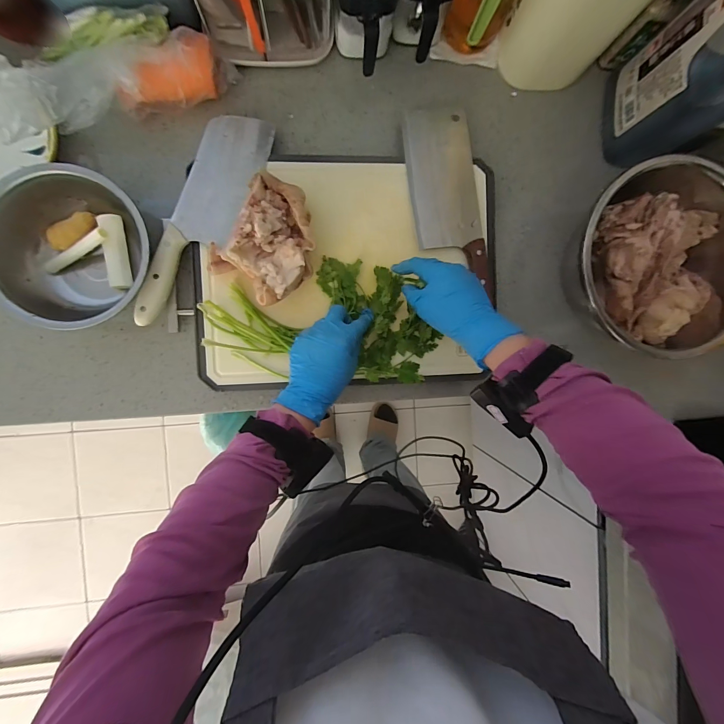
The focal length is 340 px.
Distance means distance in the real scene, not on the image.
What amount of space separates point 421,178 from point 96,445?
152.4 cm

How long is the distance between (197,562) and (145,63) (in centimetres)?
51.4

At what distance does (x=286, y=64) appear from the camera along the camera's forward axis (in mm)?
461

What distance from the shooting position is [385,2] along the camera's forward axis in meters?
0.40

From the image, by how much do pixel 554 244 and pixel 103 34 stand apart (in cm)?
63.4

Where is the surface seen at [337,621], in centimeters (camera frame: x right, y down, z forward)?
(-1.6, 17.0, 22.4)

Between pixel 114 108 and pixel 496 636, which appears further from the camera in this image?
pixel 114 108

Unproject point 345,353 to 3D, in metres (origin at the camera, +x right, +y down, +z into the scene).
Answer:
(-0.019, -0.010, 0.389)

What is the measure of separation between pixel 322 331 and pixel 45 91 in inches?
14.65

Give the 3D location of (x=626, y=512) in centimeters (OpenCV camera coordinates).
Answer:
(20.6, 11.7, 26.6)

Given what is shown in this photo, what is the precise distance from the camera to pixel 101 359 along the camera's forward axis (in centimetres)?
46.2

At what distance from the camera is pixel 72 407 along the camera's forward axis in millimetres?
463

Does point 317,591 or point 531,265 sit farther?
point 531,265

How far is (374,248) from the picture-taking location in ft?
1.55

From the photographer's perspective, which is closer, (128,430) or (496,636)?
(496,636)

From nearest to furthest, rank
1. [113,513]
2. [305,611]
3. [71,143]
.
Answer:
[305,611] → [71,143] → [113,513]

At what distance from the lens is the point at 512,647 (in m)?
0.20

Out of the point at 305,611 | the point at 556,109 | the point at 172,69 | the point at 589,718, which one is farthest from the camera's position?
the point at 556,109

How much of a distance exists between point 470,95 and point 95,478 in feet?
5.54

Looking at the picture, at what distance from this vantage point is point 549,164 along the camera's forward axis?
1.690ft

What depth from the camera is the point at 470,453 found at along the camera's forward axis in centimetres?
120.3

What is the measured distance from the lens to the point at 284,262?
0.41 meters

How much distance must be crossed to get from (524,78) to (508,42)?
4.9 centimetres
